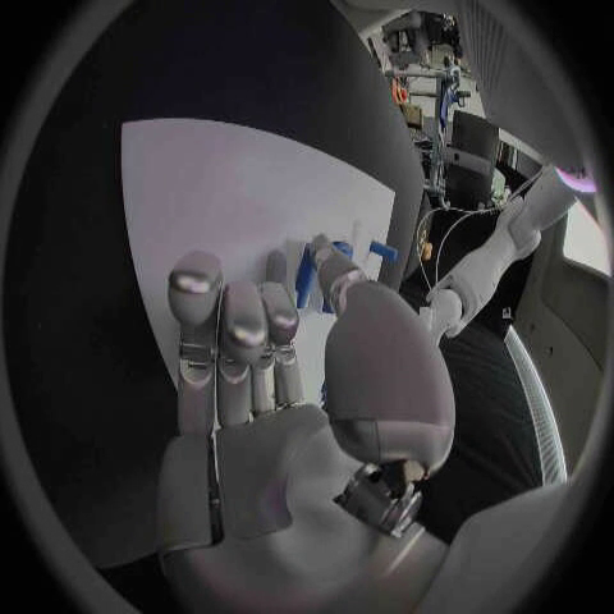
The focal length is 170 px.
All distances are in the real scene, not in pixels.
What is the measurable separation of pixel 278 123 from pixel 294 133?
17 millimetres

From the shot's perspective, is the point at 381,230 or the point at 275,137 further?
the point at 381,230

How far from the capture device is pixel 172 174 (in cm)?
6.6

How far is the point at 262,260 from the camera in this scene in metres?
0.131

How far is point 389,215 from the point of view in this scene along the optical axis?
0.998 ft

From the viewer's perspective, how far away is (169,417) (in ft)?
0.355

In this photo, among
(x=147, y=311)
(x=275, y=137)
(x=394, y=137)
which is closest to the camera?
(x=147, y=311)

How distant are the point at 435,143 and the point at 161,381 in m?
1.410

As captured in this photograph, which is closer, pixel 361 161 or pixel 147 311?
pixel 147 311

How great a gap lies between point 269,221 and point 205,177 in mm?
54

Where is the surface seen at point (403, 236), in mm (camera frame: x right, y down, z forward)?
(305, -169, 453)

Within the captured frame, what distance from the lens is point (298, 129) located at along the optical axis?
11.1cm

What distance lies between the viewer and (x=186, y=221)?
0.267 ft

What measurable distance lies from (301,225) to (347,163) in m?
0.091

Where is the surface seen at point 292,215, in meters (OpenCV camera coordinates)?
(-0.009, -0.061, 0.137)

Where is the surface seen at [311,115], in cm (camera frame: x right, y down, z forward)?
(0.8, -13.0, 11.3)

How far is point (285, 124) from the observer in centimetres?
10.3

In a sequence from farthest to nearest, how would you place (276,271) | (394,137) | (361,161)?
(394,137) → (361,161) → (276,271)

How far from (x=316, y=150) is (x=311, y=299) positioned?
0.125 meters

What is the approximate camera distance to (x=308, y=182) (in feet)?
0.449

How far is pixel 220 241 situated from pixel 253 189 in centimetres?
3.6

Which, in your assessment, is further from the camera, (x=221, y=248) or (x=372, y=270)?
(x=372, y=270)

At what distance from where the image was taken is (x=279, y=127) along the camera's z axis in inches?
3.95
